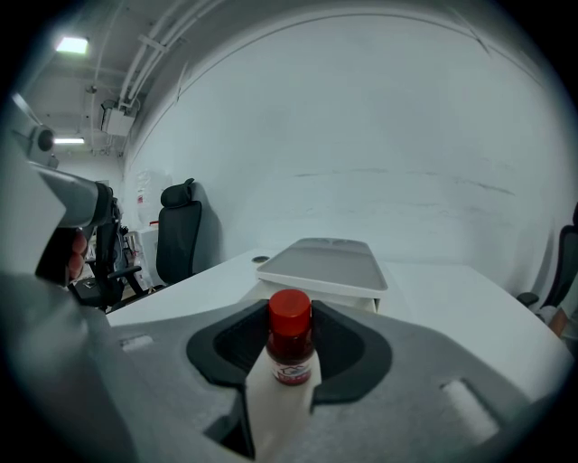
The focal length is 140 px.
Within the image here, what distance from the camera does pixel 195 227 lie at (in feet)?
2.14

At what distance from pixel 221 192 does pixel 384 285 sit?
774 millimetres

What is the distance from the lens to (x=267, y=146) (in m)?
0.53

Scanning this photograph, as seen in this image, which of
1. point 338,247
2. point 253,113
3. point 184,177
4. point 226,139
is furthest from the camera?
point 184,177

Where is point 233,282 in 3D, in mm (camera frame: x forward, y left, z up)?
(335, 151, -137)

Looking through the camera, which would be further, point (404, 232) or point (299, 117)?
point (299, 117)

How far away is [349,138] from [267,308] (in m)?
0.55

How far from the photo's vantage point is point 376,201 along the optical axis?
0.42 metres

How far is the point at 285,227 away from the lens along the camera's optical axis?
22.27 inches

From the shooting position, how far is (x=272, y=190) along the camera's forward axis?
560mm

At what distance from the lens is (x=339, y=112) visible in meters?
0.40

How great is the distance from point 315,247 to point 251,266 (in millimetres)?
228

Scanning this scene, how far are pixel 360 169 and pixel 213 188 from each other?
0.74 metres

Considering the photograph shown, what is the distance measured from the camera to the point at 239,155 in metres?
0.60

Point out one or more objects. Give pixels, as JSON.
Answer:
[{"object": "small bottle", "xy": [291, 348]}]

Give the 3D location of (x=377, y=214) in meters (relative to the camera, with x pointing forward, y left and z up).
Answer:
(0.421, -0.302, 0.056)

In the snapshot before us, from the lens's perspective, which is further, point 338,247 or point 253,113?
point 253,113

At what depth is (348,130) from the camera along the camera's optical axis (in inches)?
15.99
